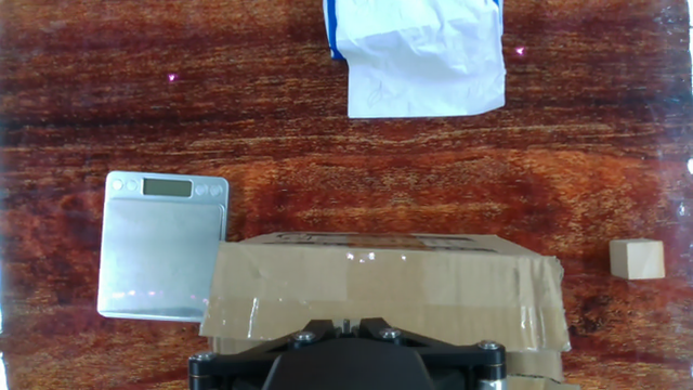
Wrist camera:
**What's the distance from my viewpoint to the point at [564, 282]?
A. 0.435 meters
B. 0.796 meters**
A

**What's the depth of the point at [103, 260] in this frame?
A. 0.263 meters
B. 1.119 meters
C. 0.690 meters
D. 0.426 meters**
D

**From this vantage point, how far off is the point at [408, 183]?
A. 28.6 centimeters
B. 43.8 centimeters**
B

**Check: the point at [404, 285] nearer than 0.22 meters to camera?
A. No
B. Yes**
A

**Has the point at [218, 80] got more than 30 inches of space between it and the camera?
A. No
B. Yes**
A

